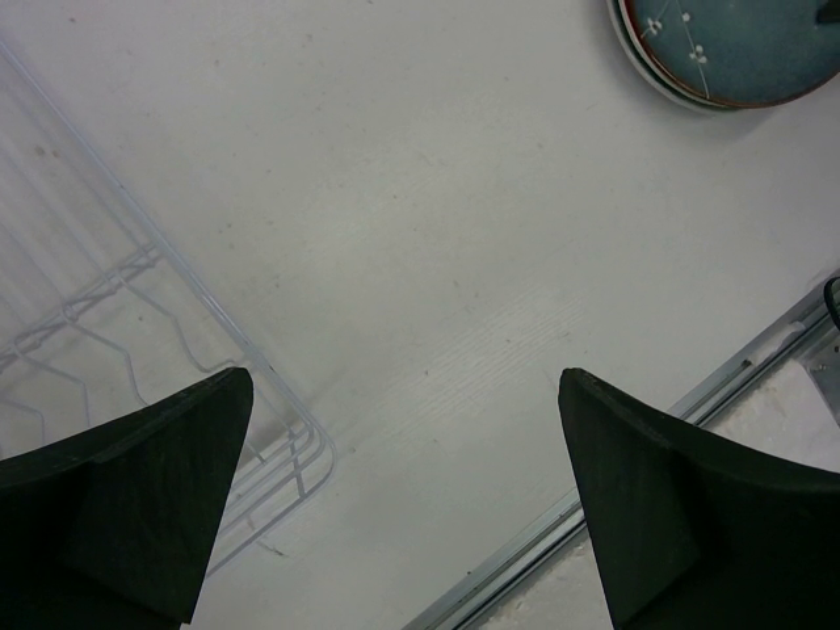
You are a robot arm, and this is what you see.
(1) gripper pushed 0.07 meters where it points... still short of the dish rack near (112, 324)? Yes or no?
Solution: Yes.
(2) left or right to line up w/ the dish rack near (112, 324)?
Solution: left
